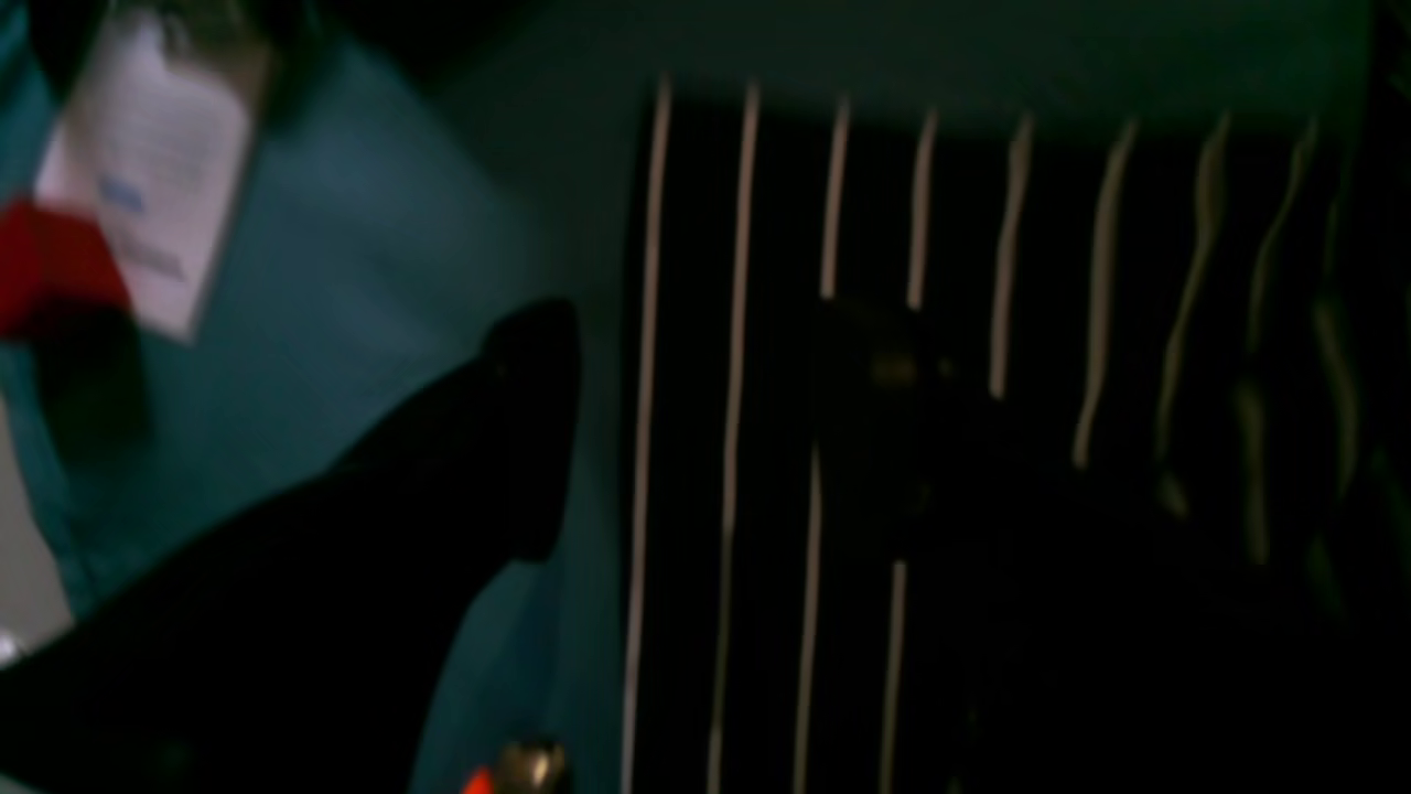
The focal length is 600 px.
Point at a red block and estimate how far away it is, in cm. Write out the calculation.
Pixel: (61, 279)
Edge pixels: (65, 213), (65, 328)
Span in the image = 328 - 213 = 115 px
Physical span ~ 3.4 cm
Distance = focal length * physical span / span in the image = 600 * 3.4 / 115 = 17.7 cm
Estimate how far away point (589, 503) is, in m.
0.18
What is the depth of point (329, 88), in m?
0.19
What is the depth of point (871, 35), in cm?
18.9
